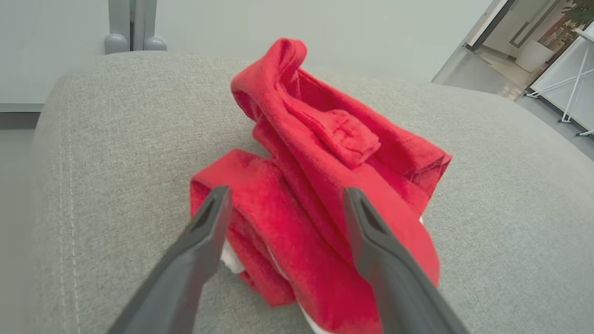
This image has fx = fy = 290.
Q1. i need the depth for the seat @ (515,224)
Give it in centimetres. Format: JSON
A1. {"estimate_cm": 30.8}

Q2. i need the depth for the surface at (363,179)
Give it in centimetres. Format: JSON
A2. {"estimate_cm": 13.4}

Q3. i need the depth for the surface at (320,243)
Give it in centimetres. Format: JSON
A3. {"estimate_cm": 13.5}

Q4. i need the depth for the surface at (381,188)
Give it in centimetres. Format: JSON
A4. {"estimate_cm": 13.8}

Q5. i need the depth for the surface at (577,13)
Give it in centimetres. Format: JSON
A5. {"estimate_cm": 328.2}

